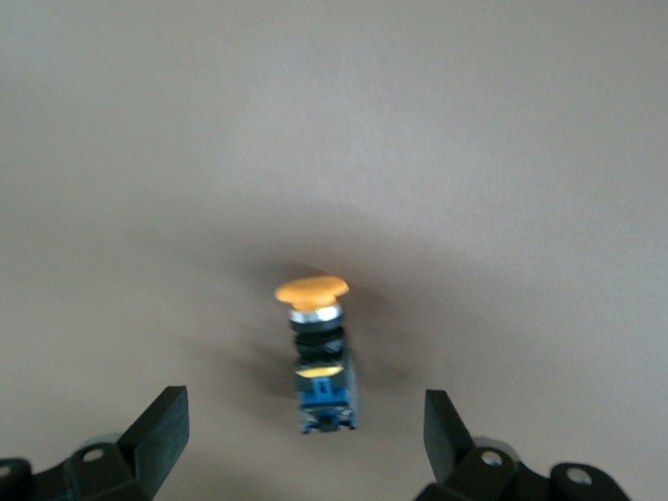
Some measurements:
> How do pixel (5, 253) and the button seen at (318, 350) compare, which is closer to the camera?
The button seen at (318, 350).
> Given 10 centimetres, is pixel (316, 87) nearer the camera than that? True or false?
False.
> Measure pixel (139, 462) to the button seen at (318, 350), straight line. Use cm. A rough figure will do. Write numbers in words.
Eleven centimetres.
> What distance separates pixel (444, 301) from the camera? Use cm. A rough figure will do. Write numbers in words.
Twenty-three centimetres.
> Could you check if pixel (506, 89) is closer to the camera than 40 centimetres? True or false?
True.
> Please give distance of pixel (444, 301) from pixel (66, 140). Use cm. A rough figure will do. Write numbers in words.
Twenty-four centimetres.
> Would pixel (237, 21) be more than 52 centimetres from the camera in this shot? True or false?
False.
